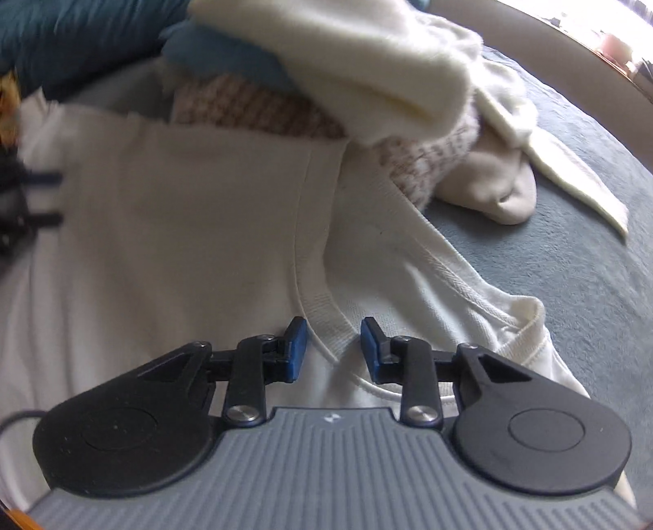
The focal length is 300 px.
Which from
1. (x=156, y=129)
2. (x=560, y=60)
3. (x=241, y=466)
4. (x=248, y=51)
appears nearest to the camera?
(x=241, y=466)

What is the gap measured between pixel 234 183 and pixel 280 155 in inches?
1.50

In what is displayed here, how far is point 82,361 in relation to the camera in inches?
5.57

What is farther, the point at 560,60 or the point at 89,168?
the point at 560,60

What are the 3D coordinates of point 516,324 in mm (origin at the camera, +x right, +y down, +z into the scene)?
(126, 48, 178)

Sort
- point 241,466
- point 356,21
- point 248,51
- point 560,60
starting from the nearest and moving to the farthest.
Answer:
point 241,466
point 356,21
point 248,51
point 560,60

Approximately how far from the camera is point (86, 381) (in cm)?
13.5

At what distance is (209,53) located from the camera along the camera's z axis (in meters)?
0.212

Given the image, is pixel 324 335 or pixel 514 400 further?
pixel 324 335

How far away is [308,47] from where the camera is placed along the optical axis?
154 millimetres

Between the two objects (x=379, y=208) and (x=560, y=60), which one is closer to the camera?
(x=379, y=208)

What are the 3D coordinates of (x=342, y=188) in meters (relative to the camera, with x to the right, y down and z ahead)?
(0.006, -0.040, 0.184)

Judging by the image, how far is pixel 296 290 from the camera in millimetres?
178

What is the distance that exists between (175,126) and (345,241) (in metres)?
0.174

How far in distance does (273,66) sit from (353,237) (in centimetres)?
14.9

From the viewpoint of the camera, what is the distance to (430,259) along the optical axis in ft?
0.638

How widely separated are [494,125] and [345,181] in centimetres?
17.8

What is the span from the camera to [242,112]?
21.0cm

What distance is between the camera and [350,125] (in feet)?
0.581

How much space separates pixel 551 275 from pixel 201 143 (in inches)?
11.89

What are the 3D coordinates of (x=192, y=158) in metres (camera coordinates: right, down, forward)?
(-0.106, -0.073, 0.206)

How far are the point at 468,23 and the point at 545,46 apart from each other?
0.385 metres

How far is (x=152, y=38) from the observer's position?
1.263 ft
